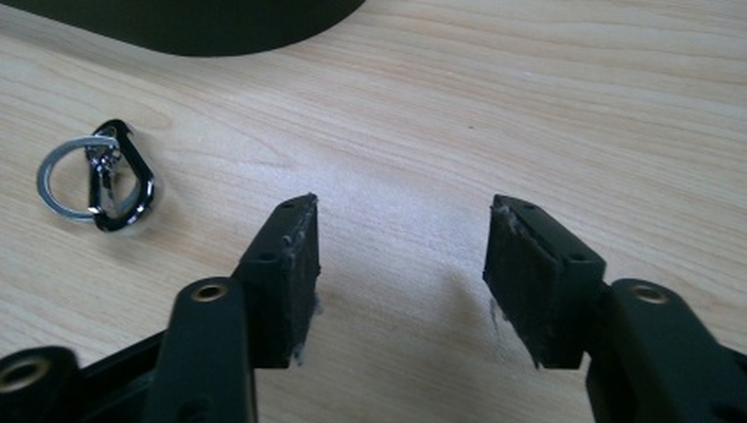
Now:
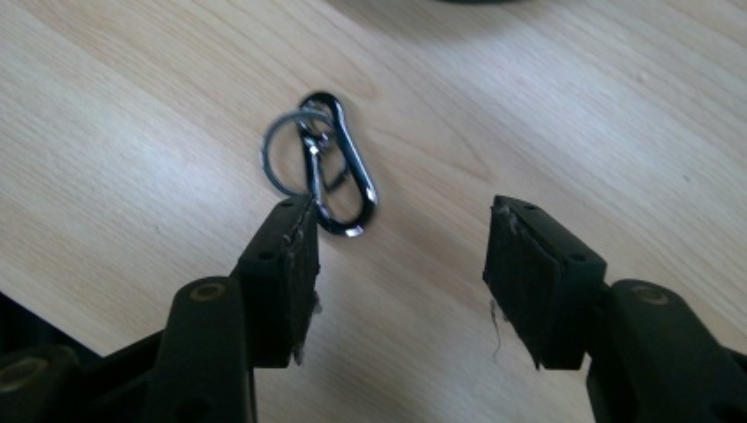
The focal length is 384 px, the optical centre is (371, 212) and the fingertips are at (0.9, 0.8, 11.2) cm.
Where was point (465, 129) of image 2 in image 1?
[260, 133]
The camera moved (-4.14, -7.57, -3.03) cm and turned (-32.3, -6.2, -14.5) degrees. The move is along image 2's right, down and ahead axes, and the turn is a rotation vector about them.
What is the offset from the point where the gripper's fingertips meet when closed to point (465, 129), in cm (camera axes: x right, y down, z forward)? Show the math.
Match in image 1: (260, 133)
Lens distortion: small
Corrected for the turn = (260, 133) rotated by (32.3, 6.2, 14.5) degrees = (337, -183)
Shift in y = -183 − 129 = -312 px
Pixels from centre = -183 − 212 = -395 px
Depth = (focal length × move down − pixels from centre × move ahead) / shift = (384 × (-7.57) − (-395) × (-3.03)) / (-312) = (-2906.88 − 1196.85) / (-312) = -4103.73 / (-312) = 13.2 cm
Right of the camera = (x − centre x) × depth / focal length = (465 − 371) × 13.2 / 384 = 3.2 cm
Down from the camera = (y − centre y) × depth / focal length = (129 − 212) × 13.2 / 384 = -2.9 cm
From the fingertips = (right, down, depth) − fingertips = (3.2, -2.9, 13.2) − (0.9, 0.8, 11.2) = (2.3, -3.7, 2.0) cm
Is that point where the fingertips would close? no
